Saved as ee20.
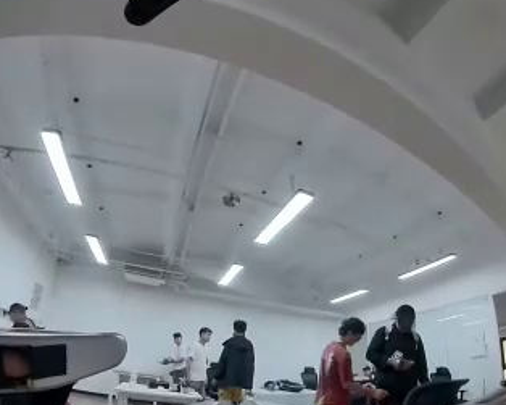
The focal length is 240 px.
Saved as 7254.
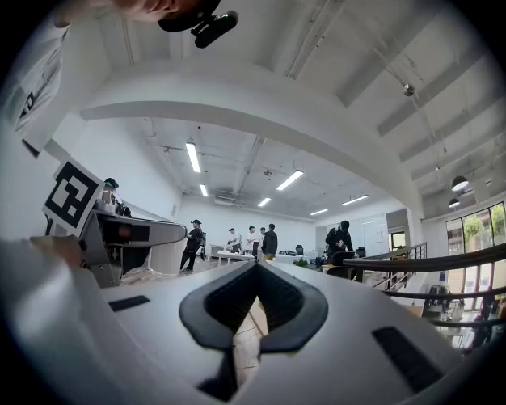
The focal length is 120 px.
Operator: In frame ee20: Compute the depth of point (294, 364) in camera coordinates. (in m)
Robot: approx. 5.08 m
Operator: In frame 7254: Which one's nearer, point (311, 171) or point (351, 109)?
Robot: point (351, 109)
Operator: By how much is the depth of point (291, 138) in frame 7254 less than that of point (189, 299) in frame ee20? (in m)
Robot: 4.12 m
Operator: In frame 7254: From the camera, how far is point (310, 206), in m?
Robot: approx. 6.71 m
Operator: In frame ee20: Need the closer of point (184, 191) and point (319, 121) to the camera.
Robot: point (319, 121)
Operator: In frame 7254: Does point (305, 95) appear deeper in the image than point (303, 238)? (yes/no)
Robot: no
